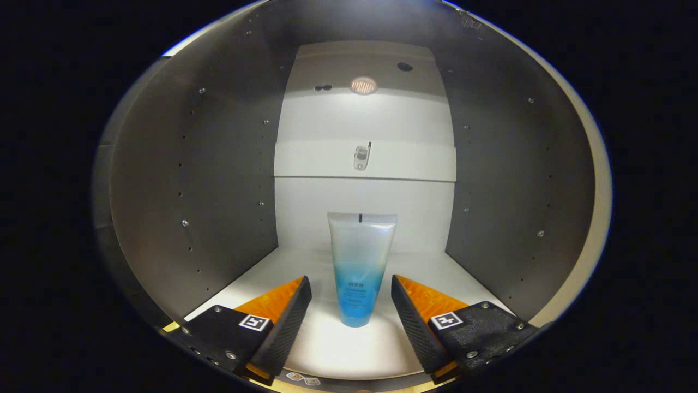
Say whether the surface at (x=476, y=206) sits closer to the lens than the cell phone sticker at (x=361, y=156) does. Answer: yes
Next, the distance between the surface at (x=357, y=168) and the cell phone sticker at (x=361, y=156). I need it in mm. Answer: 23 millimeters
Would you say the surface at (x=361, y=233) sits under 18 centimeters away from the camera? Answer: yes
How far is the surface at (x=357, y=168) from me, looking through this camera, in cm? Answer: 28.8 centimeters
